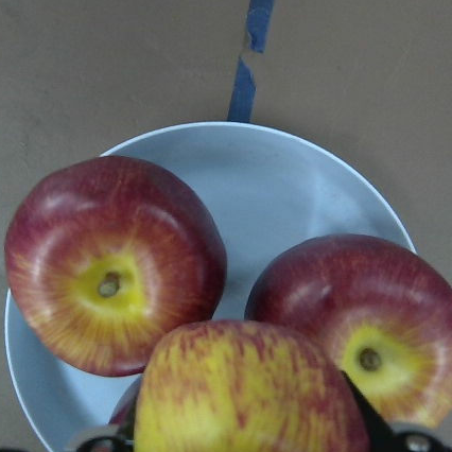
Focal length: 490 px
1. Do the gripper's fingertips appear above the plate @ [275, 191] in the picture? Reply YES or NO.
NO.
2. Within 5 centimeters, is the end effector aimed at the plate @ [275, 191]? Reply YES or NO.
NO.
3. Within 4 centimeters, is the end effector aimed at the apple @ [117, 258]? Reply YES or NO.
NO.
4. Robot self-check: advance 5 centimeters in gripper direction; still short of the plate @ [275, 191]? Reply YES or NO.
YES.
